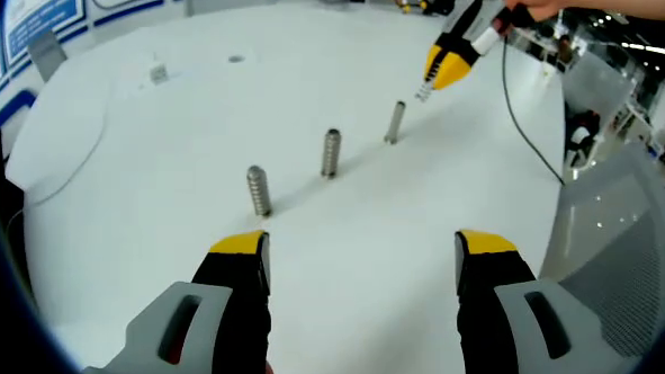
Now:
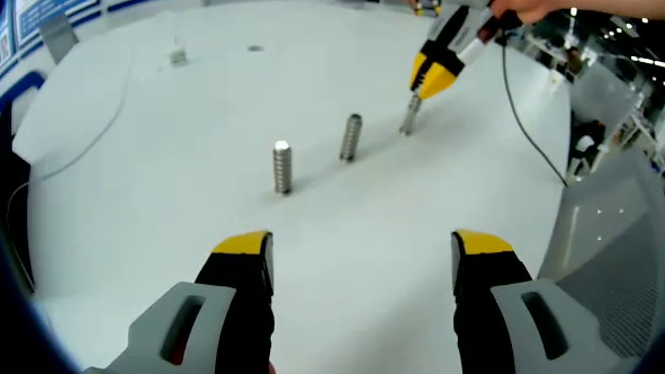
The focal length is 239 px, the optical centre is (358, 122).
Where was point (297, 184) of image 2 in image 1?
[278, 204]
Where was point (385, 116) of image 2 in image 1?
[369, 126]
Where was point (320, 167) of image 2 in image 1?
[300, 184]
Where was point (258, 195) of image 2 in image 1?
[238, 217]
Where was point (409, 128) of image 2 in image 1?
[394, 137]
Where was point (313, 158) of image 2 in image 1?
[294, 175]
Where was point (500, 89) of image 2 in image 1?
[491, 86]
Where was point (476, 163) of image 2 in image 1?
[468, 169]
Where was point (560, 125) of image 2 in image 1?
[555, 120]
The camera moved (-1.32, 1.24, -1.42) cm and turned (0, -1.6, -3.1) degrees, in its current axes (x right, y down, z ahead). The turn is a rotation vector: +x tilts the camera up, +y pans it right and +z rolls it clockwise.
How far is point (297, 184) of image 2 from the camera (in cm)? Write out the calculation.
In image 1: (278, 204)
Lens distortion: too large to triangulate
Depth by eye: about 21.9 cm
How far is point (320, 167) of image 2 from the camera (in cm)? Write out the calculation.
In image 1: (300, 184)
Lens distortion: small
Corrected for the turn = (300, 184) rotated by (0, 1.6, 3.1) degrees = (304, 181)
Parallax in x = 304 - 320 = -16 px
Pixels from centre = 304 - 358 = -54 px
Depth = (focal length * move right - pixels from centre * move ahead) / parallax = (239 * (-1.32) - (-54) * (-1.42)) / (-16) = (-315.48 - 76.68) / (-16) = -392.16 / (-16) = 24.5 cm
